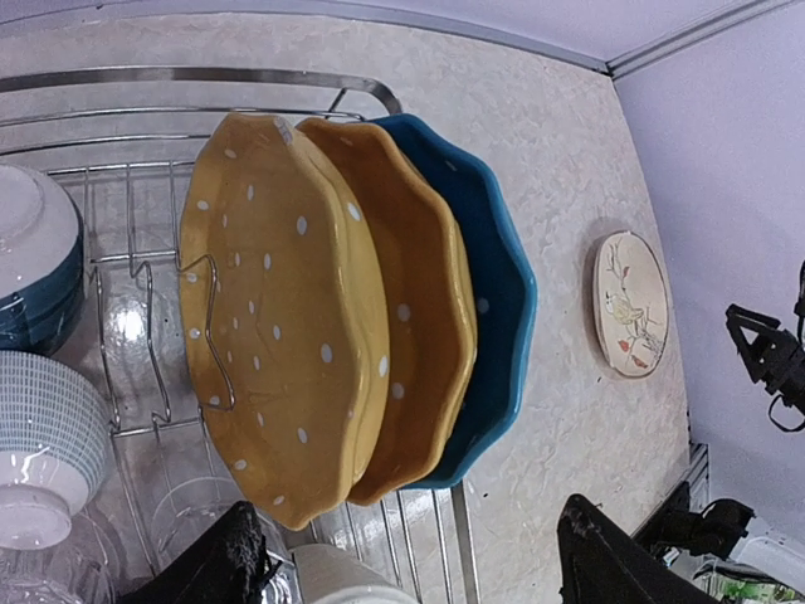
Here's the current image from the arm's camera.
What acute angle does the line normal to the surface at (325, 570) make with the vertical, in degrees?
83
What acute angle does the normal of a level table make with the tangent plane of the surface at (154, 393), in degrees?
88
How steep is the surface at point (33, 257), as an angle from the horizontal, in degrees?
32
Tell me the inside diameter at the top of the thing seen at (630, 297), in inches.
7.0
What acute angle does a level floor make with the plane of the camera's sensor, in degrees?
32
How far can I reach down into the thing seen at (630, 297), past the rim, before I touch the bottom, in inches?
0.6
